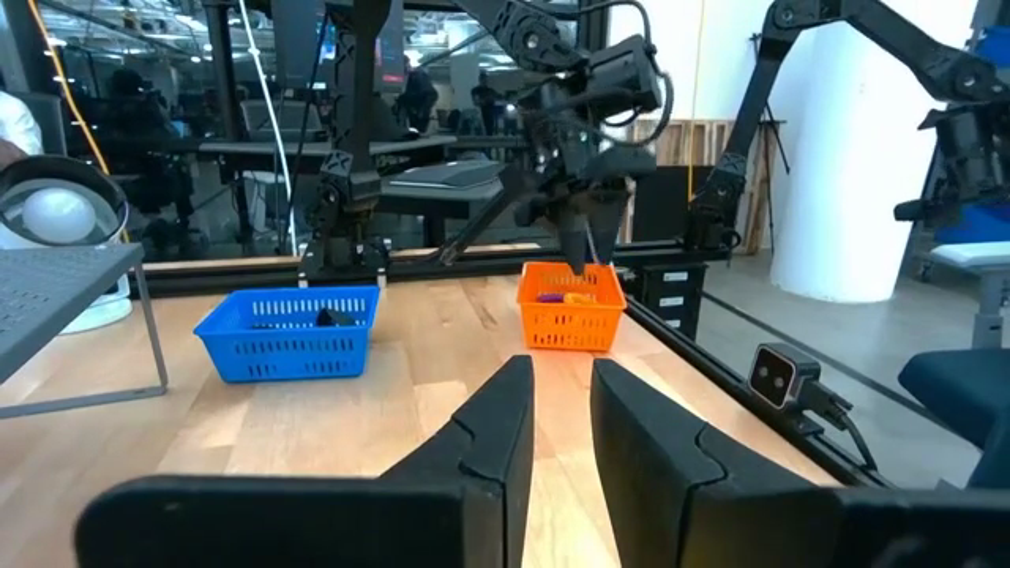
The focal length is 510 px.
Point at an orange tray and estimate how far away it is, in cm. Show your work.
Location: (572, 324)
Edge pixels: (519, 307), (625, 307)
Span in pixels = 625 − 519 = 106 px
Actual span ≈ 10.7 cm
Depth = focal length × actual span / span in pixels = 510 × 10.7 / 106 = 51.5 cm
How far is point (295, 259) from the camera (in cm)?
75.0
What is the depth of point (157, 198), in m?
2.518
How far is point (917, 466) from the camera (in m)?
1.321
